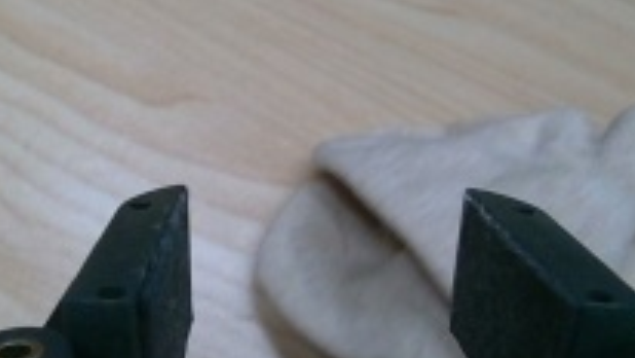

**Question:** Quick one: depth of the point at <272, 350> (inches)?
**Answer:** 6.5

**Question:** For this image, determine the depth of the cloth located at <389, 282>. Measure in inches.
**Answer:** 6.6

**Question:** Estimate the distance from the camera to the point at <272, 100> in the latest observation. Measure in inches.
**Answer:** 8.6

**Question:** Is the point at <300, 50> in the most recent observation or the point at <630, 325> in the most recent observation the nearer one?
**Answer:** point at <630, 325> in the most recent observation

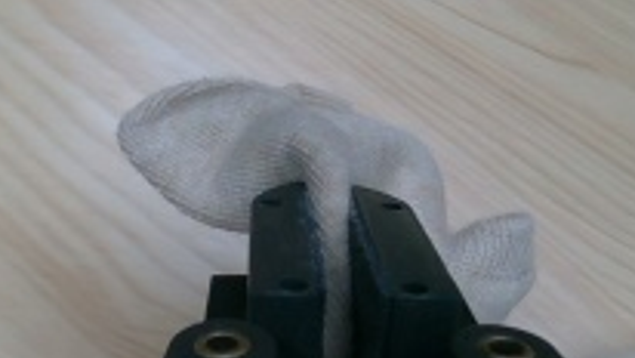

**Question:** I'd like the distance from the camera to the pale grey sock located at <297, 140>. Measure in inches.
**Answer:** 4.4

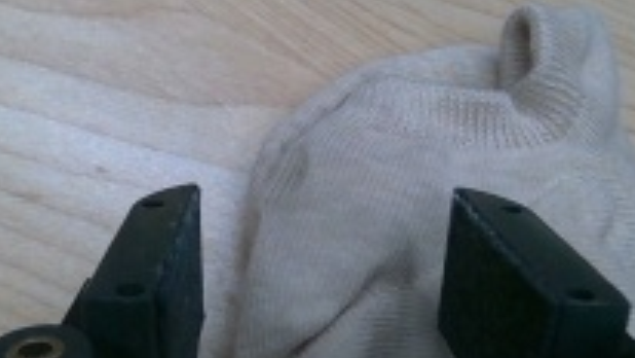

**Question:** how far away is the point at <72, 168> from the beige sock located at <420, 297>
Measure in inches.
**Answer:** 2.8

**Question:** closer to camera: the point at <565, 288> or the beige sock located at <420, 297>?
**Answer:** point at <565, 288>

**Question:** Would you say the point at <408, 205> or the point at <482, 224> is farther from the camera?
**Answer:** point at <408, 205>

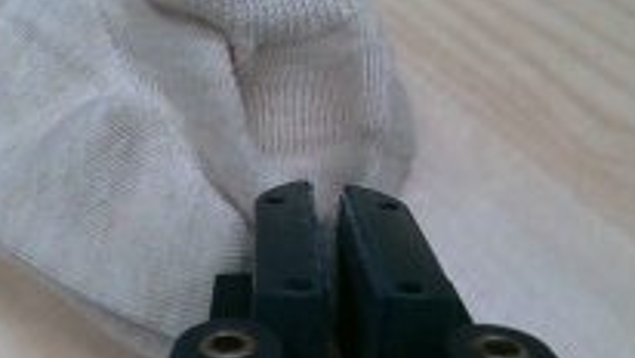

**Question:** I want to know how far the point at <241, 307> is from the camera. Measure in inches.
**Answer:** 3.3

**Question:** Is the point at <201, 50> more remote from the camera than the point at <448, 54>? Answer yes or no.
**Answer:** No.

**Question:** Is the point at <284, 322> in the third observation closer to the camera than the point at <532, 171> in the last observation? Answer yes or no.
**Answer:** Yes.

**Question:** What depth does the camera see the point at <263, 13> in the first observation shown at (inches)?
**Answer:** 9.6

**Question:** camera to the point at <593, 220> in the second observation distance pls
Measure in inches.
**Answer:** 8.6

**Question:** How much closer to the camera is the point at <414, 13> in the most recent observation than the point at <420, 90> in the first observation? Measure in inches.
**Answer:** 3.3

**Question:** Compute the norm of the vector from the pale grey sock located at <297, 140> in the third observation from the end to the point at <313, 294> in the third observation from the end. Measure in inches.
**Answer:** 1.6

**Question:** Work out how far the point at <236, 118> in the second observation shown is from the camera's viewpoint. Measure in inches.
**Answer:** 4.8

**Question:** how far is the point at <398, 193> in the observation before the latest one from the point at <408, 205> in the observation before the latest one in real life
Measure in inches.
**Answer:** 0.1

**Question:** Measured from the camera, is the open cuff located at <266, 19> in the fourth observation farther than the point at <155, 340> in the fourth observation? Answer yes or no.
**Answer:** Yes.

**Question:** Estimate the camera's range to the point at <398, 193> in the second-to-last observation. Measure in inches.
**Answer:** 4.4

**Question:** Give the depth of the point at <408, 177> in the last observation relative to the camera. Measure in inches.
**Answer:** 4.7

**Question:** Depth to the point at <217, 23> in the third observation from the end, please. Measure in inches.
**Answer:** 8.9

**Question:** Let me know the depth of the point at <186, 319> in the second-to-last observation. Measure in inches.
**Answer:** 3.4

